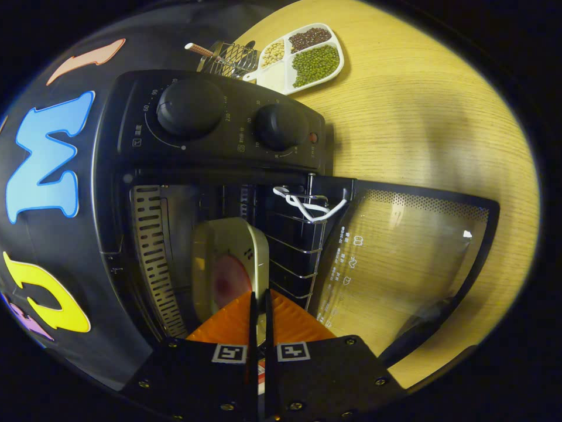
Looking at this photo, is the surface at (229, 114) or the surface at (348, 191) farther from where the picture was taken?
surface at (348, 191)
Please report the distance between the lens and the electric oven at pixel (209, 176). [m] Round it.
0.10
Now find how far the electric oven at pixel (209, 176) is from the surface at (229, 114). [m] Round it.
0.05
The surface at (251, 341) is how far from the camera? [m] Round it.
0.07
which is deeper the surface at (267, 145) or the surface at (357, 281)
surface at (357, 281)
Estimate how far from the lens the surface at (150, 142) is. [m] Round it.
0.07
